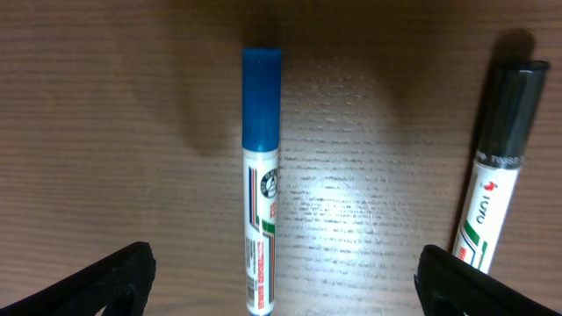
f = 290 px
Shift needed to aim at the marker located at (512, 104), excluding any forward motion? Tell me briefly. 8.4 centimetres to the right and 4.5 centimetres up, roughly.
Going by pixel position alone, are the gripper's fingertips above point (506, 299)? Yes.
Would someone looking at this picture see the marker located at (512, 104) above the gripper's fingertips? Yes.
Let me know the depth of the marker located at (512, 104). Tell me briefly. 10.2 centimetres, roughly.
